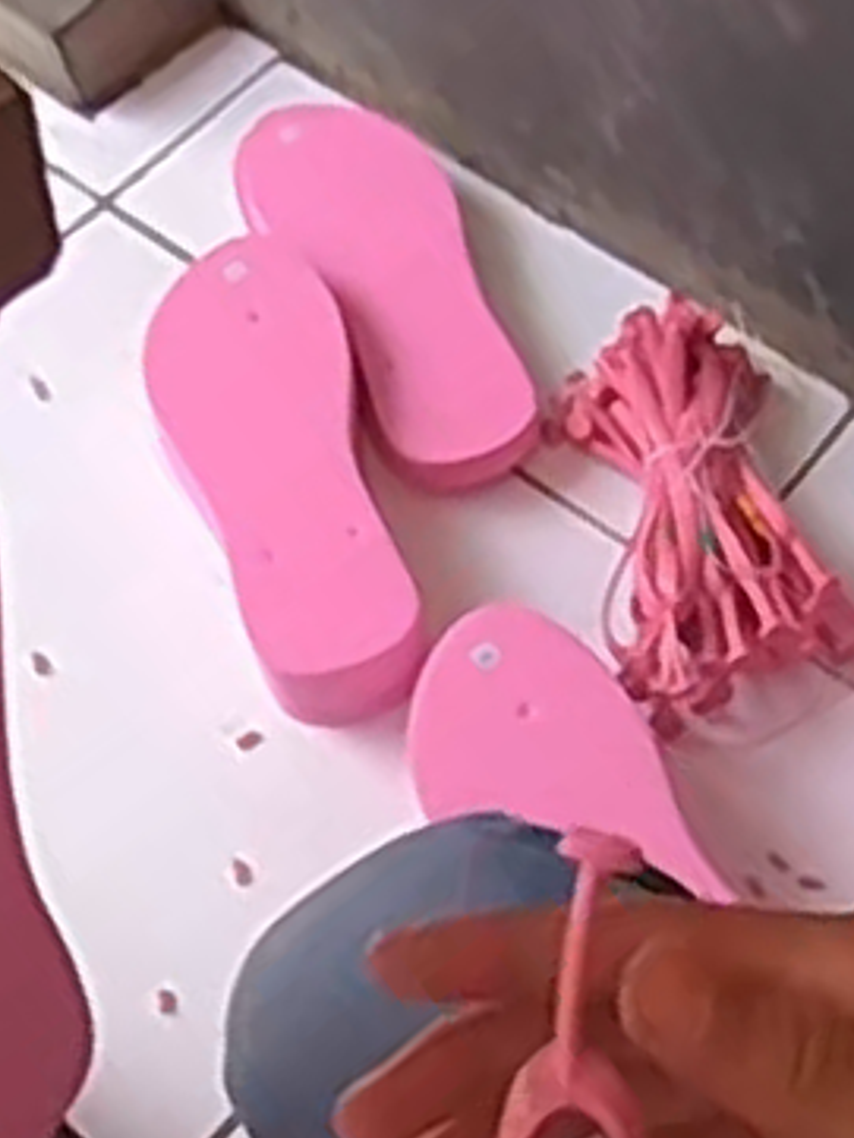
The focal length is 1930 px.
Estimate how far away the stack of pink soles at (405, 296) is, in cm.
98.4
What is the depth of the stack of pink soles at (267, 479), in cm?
91.8
